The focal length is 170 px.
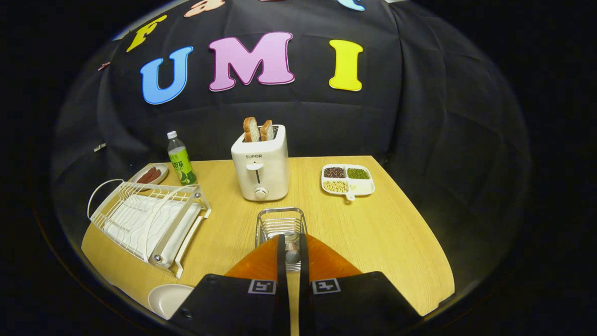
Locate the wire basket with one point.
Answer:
[280,224]

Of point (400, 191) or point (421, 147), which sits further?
point (421, 147)

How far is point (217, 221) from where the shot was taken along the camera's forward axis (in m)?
0.34

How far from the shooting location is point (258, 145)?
1.156ft

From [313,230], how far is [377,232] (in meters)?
0.14

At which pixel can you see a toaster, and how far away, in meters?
(261, 166), 0.343 meters

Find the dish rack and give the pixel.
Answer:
(148, 222)

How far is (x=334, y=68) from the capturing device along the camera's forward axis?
0.56 metres

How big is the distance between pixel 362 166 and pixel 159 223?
640 mm

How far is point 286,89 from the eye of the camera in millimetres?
593

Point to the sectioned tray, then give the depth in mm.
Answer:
[348,180], 456 mm

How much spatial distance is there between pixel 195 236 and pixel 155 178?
0.39 meters

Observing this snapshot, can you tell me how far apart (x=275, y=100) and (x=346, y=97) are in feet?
1.01

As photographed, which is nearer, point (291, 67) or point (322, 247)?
point (322, 247)

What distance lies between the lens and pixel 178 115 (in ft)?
1.85

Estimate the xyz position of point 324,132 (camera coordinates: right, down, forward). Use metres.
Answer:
(0.116, -0.183, 0.717)

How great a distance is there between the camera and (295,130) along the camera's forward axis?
0.69m

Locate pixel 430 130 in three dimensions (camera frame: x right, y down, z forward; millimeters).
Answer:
(605, -199, 561)

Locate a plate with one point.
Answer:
(168, 299)

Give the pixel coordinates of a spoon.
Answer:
(292, 255)

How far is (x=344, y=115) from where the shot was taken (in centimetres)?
68.6

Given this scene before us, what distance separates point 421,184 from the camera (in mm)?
641
